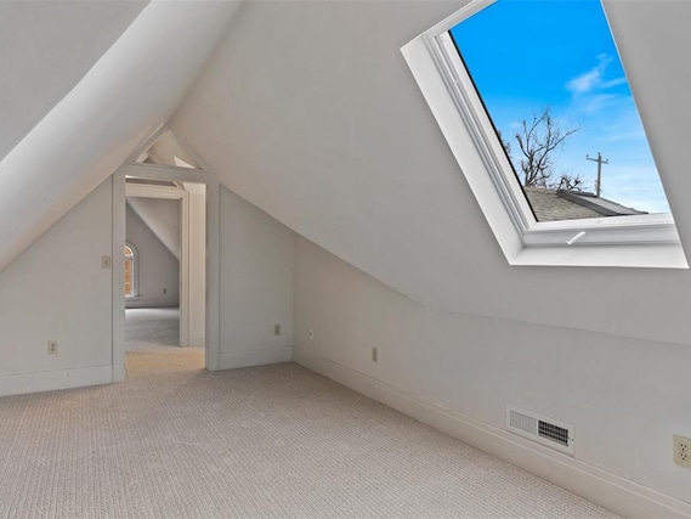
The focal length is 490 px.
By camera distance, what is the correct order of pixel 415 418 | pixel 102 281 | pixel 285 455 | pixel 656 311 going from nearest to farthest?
pixel 656 311, pixel 285 455, pixel 415 418, pixel 102 281

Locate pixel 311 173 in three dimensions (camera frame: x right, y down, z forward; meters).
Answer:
(-0.19, -0.48, 2.74)

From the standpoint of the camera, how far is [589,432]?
2322 mm

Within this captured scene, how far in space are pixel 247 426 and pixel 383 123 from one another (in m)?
2.15

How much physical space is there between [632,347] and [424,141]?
1273 millimetres

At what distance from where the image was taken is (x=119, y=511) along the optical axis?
2115mm

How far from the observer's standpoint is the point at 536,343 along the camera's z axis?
8.43 feet

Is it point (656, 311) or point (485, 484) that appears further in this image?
point (485, 484)

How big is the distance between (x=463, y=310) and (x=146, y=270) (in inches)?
332

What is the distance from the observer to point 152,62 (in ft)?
6.12

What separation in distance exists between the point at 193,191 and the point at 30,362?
8.34ft

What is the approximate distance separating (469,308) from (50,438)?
2.61m

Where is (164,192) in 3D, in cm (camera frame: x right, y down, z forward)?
(-215, -79, 581)

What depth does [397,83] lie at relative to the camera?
1.85 metres

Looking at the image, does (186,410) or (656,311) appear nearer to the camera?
(656,311)

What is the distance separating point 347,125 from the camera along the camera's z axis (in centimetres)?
219

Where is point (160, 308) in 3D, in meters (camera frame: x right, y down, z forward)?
(-3.66, 0.96, 9.71)

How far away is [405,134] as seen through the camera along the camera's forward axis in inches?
79.6

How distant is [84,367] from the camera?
4.06m

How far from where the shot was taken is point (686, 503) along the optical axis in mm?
1970

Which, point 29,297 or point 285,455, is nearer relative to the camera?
point 285,455

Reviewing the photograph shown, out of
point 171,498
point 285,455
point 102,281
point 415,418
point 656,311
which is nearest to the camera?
point 656,311

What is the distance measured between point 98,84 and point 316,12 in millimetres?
803
